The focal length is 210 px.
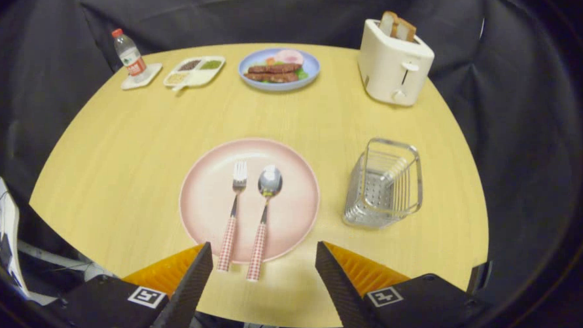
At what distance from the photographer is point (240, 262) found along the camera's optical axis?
0.711ft

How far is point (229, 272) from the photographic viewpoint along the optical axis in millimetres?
233

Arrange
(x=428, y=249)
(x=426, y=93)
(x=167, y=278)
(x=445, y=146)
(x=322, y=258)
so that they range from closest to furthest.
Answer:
1. (x=167, y=278)
2. (x=322, y=258)
3. (x=428, y=249)
4. (x=445, y=146)
5. (x=426, y=93)

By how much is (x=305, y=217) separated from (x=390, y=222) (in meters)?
0.11

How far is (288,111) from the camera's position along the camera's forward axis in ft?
1.26

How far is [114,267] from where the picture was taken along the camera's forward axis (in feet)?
0.67

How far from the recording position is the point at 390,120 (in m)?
0.38

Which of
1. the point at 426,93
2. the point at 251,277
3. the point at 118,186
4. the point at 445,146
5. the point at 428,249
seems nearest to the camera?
the point at 251,277

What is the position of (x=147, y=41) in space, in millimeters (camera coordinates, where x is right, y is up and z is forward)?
(-594, 591, 578)

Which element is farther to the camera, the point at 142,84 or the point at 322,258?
the point at 142,84

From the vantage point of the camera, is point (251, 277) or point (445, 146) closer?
point (251, 277)

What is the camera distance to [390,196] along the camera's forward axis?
28.1 centimetres

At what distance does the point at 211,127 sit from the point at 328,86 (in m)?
0.27

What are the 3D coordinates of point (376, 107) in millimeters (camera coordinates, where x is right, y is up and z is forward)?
(179, 130, 397)

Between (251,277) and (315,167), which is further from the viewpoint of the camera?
(315,167)

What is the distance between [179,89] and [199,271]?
0.50m

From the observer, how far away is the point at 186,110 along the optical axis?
1.299 ft

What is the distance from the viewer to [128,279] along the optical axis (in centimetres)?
6.8

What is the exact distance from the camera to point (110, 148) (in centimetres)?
33.2

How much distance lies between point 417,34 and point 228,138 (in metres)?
0.79

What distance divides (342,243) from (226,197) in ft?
0.57

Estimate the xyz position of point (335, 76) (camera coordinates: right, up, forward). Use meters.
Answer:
(0.109, 0.236, 0.457)

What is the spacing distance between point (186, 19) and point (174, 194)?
2.374ft
